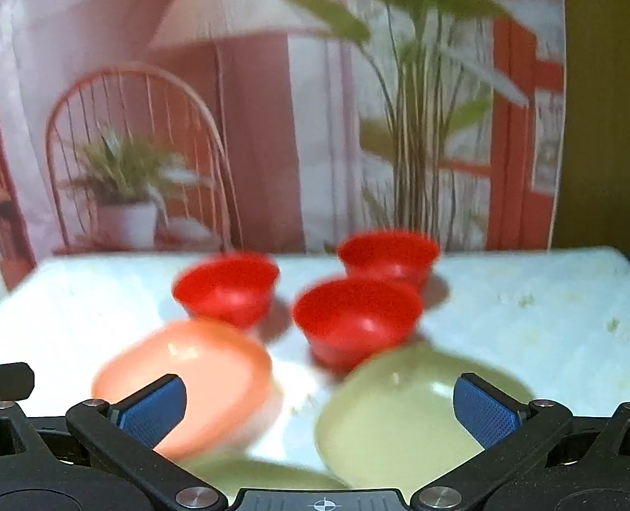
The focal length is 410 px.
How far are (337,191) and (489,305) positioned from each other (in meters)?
0.293

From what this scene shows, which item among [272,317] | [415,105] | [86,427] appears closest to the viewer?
[86,427]

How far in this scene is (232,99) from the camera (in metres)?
0.586

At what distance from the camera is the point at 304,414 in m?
0.321

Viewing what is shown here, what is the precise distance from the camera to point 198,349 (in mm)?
387

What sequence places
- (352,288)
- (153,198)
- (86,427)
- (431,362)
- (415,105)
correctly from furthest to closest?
(153,198) → (415,105) → (352,288) → (431,362) → (86,427)

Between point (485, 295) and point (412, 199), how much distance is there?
204 millimetres

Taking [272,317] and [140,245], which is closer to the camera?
[272,317]

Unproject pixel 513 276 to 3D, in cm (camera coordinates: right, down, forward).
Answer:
(25.5, 2.5, 49.1)

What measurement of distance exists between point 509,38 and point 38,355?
28.62 inches

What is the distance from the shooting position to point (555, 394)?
0.301m

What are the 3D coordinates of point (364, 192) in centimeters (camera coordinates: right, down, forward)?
(7.4, -9.5, 61.6)

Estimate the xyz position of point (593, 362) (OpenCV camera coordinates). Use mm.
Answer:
(270, 100, 325)

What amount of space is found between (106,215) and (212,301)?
413 mm

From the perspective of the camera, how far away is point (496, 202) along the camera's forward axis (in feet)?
1.864

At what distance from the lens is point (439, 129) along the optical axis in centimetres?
54.4

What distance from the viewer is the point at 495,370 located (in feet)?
0.956

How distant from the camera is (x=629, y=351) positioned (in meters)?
0.327

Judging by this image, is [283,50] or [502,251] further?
[502,251]

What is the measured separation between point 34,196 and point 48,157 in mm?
113

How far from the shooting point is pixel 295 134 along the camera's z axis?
597 mm

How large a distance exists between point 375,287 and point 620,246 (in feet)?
1.730

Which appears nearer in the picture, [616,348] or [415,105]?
[616,348]
